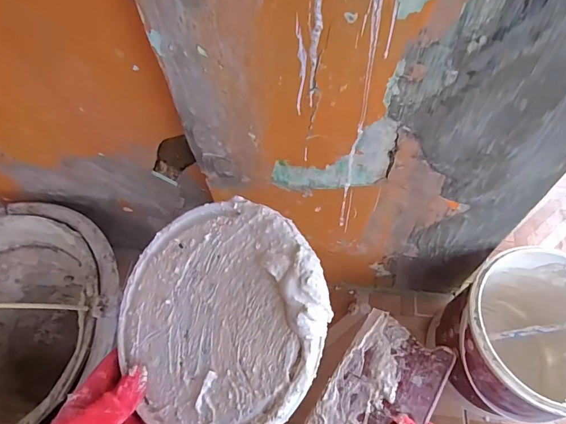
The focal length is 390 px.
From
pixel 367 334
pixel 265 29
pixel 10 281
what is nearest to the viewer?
pixel 265 29

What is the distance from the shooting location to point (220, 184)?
1.360ft

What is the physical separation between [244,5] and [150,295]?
0.22 metres

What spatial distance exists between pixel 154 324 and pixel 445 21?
0.29 metres

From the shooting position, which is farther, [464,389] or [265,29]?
[464,389]

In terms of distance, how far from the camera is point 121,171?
46.6cm

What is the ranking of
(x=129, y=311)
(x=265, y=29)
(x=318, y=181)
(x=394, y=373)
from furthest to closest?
(x=394, y=373)
(x=318, y=181)
(x=129, y=311)
(x=265, y=29)

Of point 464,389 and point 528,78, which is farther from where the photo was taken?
point 464,389

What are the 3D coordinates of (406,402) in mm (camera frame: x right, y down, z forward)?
(138, 213, 421)

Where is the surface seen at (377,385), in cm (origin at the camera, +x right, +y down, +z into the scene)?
(11.3, 20.5, 44.7)

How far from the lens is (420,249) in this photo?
498mm

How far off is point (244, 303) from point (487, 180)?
25.7cm

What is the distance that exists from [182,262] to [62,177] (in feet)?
0.95

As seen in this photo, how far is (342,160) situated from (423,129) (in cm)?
7.9

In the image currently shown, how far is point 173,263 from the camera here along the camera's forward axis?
313 mm

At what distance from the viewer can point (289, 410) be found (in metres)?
0.24

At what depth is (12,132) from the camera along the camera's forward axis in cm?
44.7

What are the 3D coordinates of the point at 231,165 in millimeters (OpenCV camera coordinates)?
(-50, -44, 386)

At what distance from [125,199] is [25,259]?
0.17m

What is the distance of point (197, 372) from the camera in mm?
272

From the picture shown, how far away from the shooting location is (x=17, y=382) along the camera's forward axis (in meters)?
0.56

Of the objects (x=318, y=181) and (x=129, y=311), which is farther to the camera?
(x=318, y=181)

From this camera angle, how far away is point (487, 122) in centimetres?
29.9
